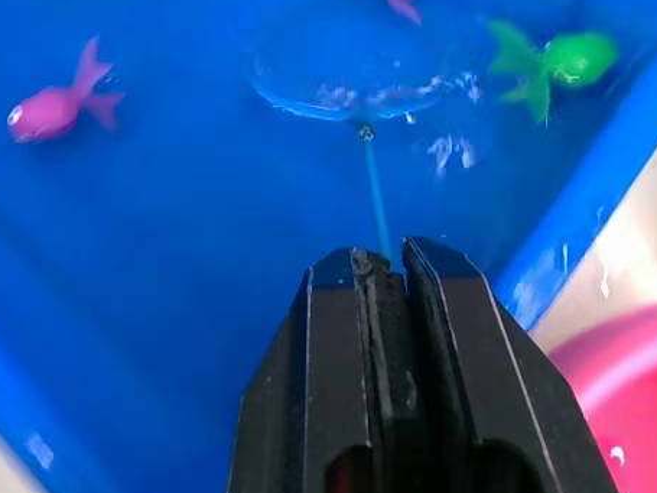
Prompt: What's the range from the camera to the spot at pixel (527, 285)? In cm, please. Roughly is fine.
Response: 10 cm

Prompt: For the log: distance between the spot at pixel (273, 376) and the spot at pixel (527, 285)? In cm, please. Roughly is fine.
Response: 6 cm

Prompt: The spot at pixel (553, 67) is how far from the spot at pixel (491, 313)? In cm, please. Roughly is fine.
Response: 13 cm

Prompt: How far into the scene is the spot at pixel (558, 68), counting from the camera? In cm, please. Roughly is fine.
Response: 17 cm

Prompt: Is the spot at pixel (491, 313) more distant from the camera than 4.8 cm? Yes or no?
Response: Yes

Prompt: Say which is more distant from the camera: the spot at pixel (435, 275) or the spot at pixel (553, 67).
Response: The spot at pixel (553, 67)

